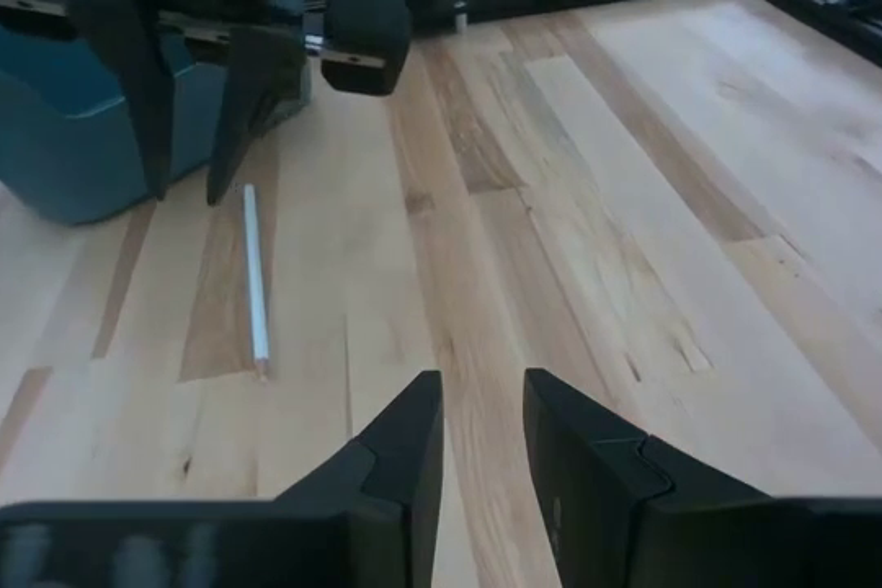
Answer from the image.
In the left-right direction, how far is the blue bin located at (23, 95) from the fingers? left by 239 mm
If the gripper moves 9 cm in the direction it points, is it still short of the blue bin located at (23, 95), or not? yes
